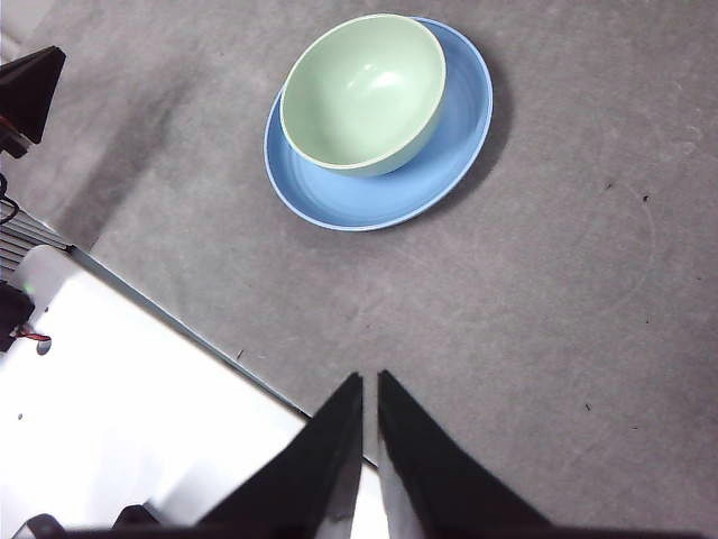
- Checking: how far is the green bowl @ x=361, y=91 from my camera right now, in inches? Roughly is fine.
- Its depth is about 18 inches.
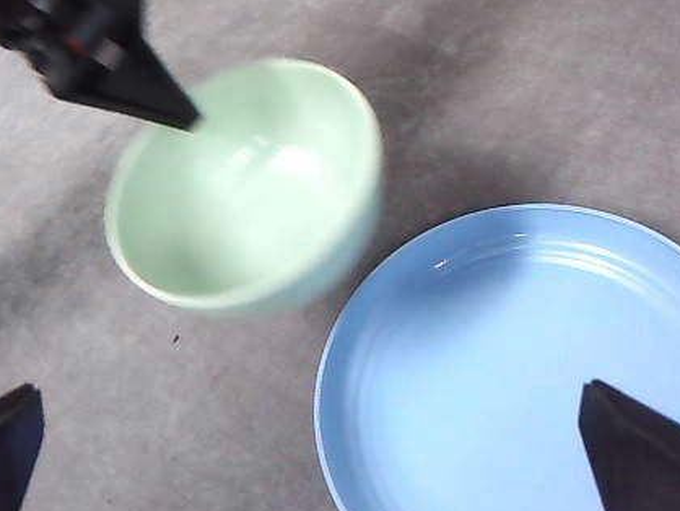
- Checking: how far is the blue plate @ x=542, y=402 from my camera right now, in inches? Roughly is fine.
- Its depth is about 14 inches.
